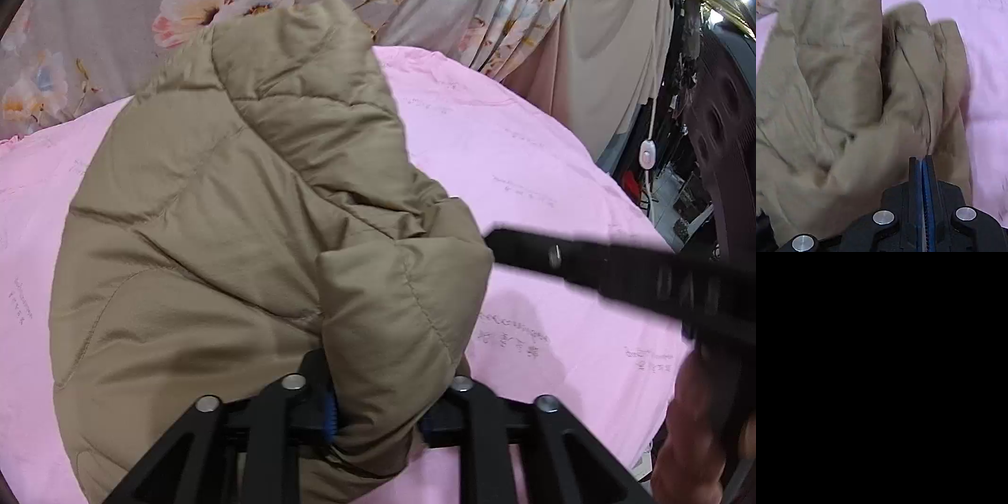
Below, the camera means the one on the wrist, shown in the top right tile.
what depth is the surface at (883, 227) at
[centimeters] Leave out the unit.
7.4

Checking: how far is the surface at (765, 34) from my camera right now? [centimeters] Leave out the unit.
74.5

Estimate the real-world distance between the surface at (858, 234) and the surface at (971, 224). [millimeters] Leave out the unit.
34

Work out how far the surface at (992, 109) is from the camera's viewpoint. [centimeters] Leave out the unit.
22.0

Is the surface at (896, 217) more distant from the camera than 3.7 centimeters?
Yes.

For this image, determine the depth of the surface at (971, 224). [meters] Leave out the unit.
0.071

